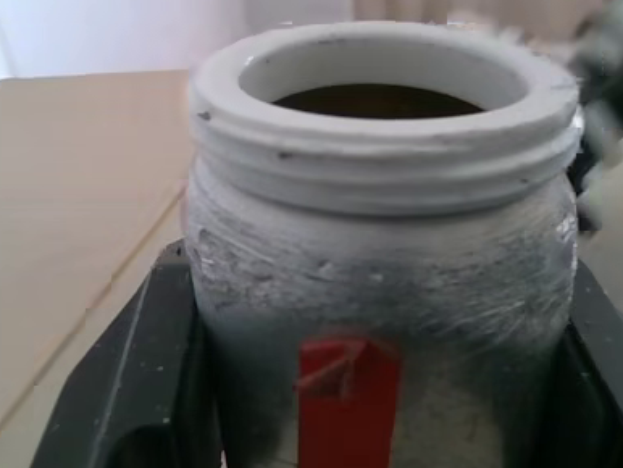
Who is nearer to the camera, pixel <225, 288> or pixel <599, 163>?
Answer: Pixel <225, 288>
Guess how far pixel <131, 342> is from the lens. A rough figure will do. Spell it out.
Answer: Seven centimetres
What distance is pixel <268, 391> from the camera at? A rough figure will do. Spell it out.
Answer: Seven centimetres
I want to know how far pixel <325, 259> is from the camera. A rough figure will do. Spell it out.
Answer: Six centimetres
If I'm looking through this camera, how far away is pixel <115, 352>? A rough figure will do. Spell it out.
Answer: Seven centimetres
